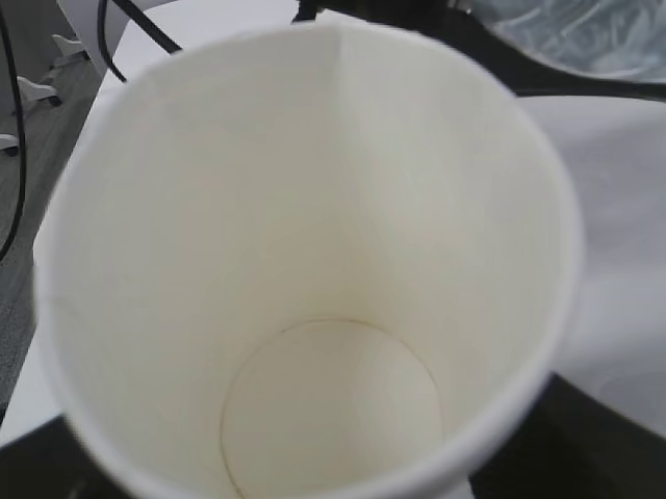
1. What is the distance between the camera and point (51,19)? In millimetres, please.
2149
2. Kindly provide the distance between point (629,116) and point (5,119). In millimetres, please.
2189
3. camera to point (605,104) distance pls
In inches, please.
11.5
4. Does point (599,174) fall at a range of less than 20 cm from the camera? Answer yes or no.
no
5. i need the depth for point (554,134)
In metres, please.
0.285
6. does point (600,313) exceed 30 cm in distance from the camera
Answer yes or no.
no
